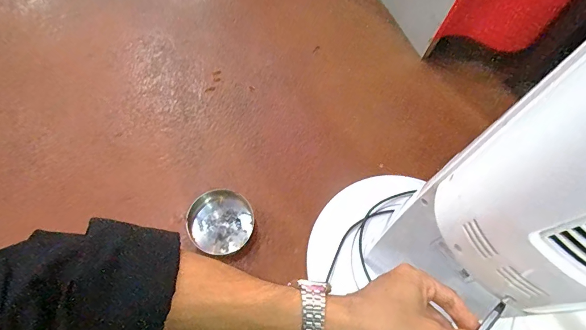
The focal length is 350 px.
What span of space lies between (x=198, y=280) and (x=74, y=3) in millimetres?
1007

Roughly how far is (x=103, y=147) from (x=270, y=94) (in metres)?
0.39

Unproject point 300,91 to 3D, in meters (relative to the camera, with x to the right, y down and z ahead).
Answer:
(0.017, -0.172, 0.820)

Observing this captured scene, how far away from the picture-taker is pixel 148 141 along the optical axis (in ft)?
2.41

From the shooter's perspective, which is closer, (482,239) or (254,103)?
(482,239)

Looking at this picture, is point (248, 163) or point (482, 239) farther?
point (248, 163)

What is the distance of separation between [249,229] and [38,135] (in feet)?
1.73

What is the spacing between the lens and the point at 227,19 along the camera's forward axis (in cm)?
90.1

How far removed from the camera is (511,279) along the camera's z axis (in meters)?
0.31

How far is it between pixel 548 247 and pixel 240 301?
0.711ft

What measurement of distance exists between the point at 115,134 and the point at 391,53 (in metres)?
0.67

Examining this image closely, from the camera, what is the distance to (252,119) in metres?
0.76

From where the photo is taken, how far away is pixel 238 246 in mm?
643

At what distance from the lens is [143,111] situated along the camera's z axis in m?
0.77

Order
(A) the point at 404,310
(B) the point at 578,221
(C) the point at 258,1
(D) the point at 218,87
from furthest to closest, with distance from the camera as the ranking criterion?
(C) the point at 258,1 → (D) the point at 218,87 → (A) the point at 404,310 → (B) the point at 578,221

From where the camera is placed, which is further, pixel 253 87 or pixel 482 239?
pixel 253 87

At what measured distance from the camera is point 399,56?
33.91 inches

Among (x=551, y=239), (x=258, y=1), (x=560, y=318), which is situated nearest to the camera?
(x=551, y=239)

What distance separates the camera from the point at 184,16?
0.89m

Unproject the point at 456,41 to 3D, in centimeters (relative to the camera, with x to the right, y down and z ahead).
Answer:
(36.8, -28.1, 83.0)

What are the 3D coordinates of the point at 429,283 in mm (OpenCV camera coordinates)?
(117, 101, 321)

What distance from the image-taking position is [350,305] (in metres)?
0.28

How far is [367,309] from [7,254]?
0.27m
